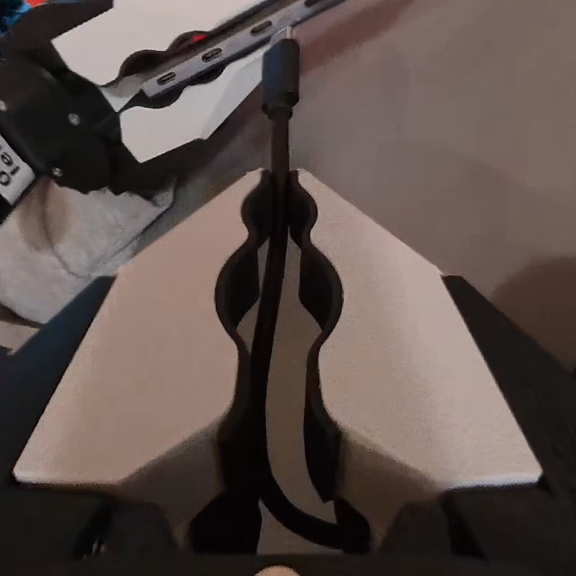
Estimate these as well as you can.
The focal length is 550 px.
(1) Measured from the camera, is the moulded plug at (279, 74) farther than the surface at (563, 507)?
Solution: Yep
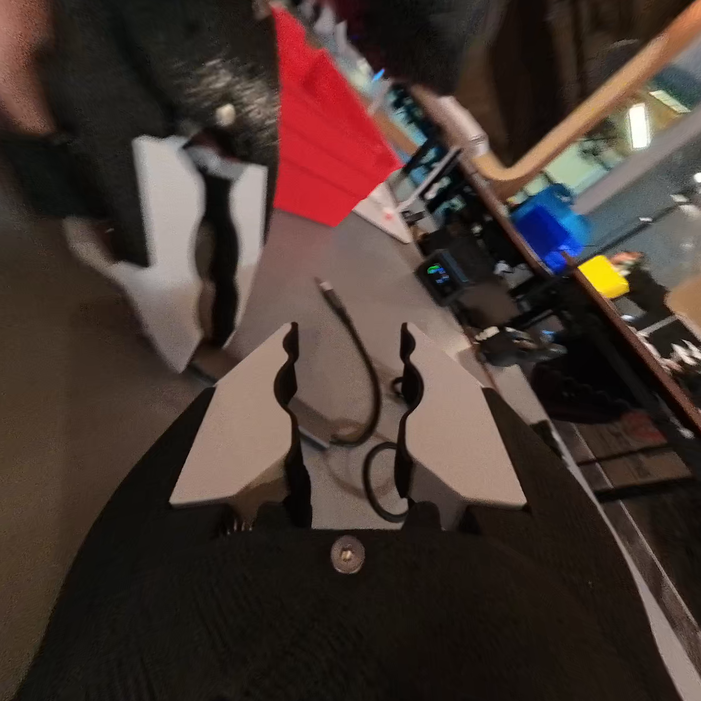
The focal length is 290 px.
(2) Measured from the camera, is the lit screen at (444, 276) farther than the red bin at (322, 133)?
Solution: Yep
